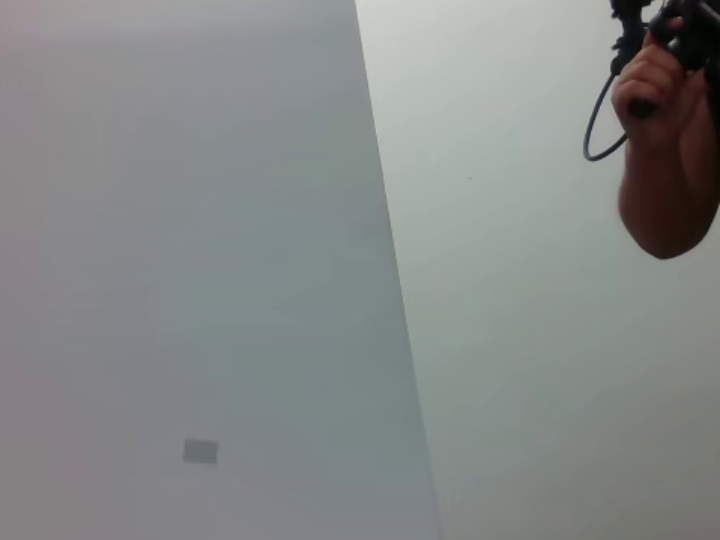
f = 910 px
For the spot at pixel (559, 143) versus the spot at pixel (178, 384), closer to the camera is the spot at pixel (178, 384).
The spot at pixel (121, 128) lies at roughly 2.8 feet from the camera.
The z-distance from the camera to the spot at pixel (546, 405) is 6.2 feet.
In camera coordinates, the spot at pixel (469, 273) has a depth of 6.3 feet.
The distance from the camera to the spot at pixel (683, 424) is 6.2 feet.
In the real scene, the spot at pixel (546, 405) and the spot at pixel (559, 143) are separated by 1.8 feet, point to point.
The depth of the spot at pixel (361, 127) is 2.9 feet.
The real-world distance between the spot at pixel (469, 273) and the spot at pixel (121, 128) is approximately 3.8 feet.
